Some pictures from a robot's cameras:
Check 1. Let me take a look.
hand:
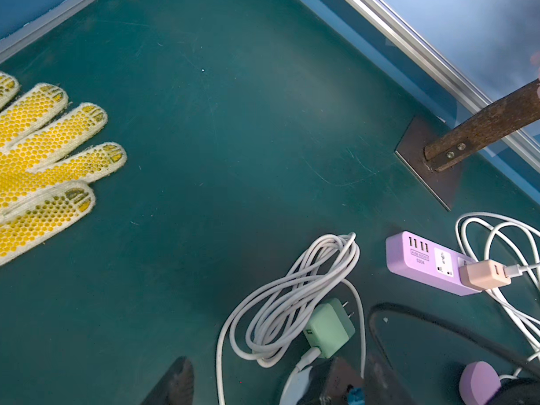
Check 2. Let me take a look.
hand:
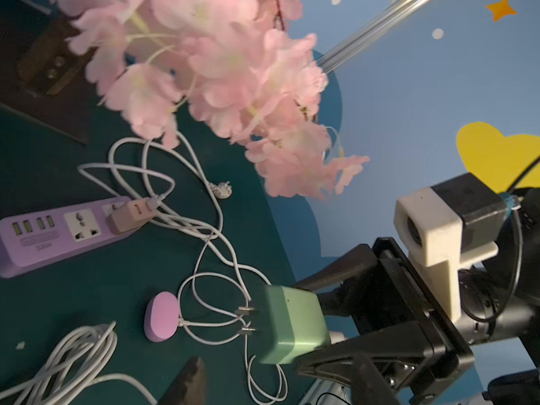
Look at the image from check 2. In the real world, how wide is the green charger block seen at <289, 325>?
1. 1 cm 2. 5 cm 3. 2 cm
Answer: 2
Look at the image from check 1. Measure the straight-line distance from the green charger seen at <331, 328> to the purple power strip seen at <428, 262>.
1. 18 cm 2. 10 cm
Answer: 1
